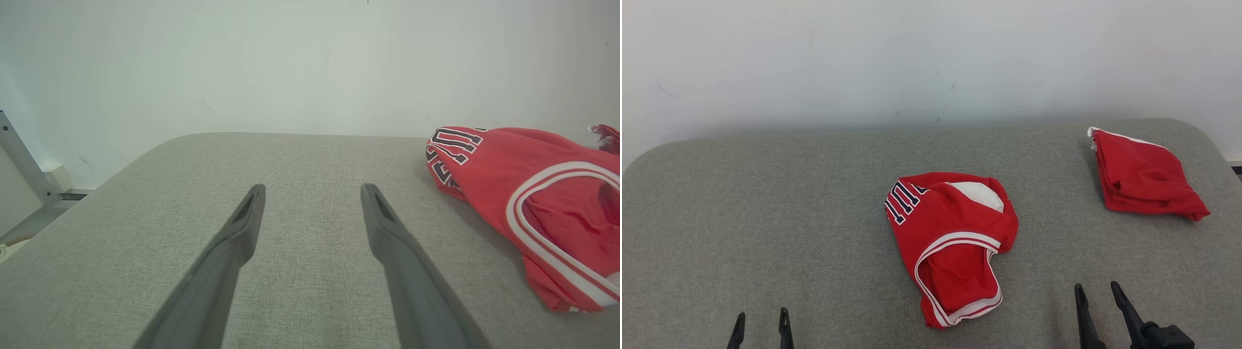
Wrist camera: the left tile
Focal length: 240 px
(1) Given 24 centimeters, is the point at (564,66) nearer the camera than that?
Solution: no
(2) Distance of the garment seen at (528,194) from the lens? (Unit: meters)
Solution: About 0.213 meters.
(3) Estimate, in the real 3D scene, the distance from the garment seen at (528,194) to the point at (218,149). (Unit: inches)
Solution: That's roughly 16.7 inches.
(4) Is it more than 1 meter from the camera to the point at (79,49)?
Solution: no
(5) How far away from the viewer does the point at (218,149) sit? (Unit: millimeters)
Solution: That's 412 millimeters.
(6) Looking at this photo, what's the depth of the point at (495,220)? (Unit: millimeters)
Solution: The camera is 220 millimeters from the point at (495,220).
